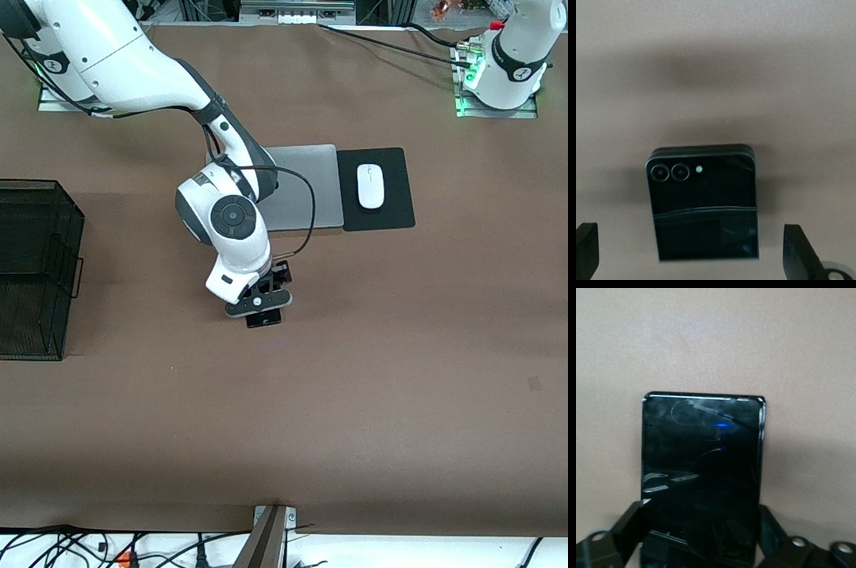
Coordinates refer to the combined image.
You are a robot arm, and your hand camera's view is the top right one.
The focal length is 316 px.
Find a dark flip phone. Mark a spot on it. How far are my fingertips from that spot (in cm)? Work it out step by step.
Where the fingertips would meet: pixel (691, 231), depth ≈ 16.4 cm
Dark flip phone: pixel (703, 202), depth ≈ 20.7 cm
Forward = object depth - fingertip depth = 20.7 - 16.4 = 4.3 cm
Right of the fingertips ≈ 0.5 cm
Down from the fingertips ≈ -0.3 cm
Distance = √(forward² + right² + down²) = √(4.3² + 0.5² + (-0.3)²) = 4.3 cm
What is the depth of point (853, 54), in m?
0.19
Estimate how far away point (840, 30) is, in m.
0.19
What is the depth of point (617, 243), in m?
0.24
